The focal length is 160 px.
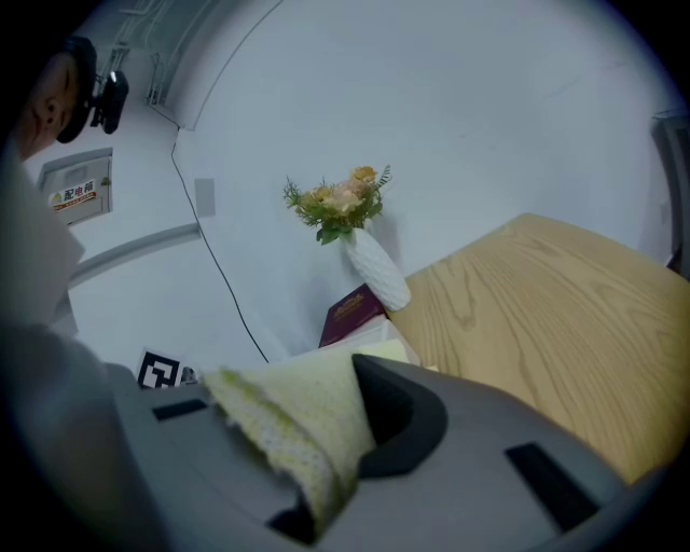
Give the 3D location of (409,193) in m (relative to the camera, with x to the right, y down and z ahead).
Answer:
(0.143, -0.208, 0.375)

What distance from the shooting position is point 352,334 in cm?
29.5

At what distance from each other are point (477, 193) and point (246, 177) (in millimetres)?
783

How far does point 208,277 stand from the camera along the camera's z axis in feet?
1.95

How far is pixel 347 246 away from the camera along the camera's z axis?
312 mm

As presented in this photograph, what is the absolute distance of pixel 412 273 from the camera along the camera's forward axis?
447 mm

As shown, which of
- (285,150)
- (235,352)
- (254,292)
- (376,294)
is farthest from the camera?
(254,292)

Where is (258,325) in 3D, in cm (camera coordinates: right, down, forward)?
(-44.9, 23.6, 68.9)

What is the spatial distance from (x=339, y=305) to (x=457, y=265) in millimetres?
332

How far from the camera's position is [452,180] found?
1.068 ft

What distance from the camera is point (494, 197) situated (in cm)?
29.9

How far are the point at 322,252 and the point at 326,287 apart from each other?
0.414 ft

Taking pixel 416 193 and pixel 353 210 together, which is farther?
pixel 416 193

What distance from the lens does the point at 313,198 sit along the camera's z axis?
0.944 ft

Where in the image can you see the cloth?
[302,415]

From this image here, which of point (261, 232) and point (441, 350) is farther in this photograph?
point (261, 232)

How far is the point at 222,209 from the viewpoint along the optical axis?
24.79 inches

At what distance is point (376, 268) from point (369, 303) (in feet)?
0.28
